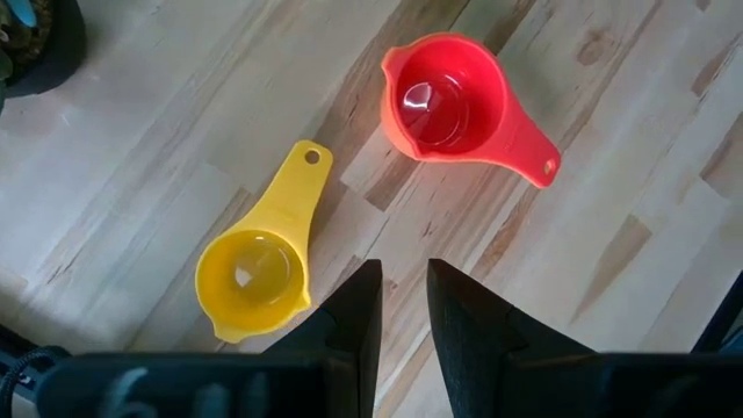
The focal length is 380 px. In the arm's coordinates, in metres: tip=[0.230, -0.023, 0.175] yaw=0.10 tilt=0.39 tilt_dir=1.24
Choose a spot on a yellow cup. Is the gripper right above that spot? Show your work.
Yellow cup: pixel (251, 269)
Going straight down, the gripper lands at: (347, 238)
Error right in the image ≈ -0.073 m
Error up in the image ≈ -0.022 m
Image right, in the arm's axes = (cos(yaw), sin(yaw)) = (cos(0.10), sin(0.10)) = (0.995, 0.100)
Image up, in the arm's axes = (-sin(yaw), cos(yaw)) = (-0.100, 0.995)
Move = error right · image right + error up · image up = -0.073 · (0.995, 0.100) + (-0.022) · (-0.100, 0.995) = (-0.070, -0.029) m
Goal = tip + move = (0.230, -0.023) + (-0.070, -0.029) = (0.160, -0.052) m
Length of the move = √((-0.070)² + (-0.029)²) = 0.076 m
Lined up (within 0.02 m)? 0.076 ≥ 0.02, so no
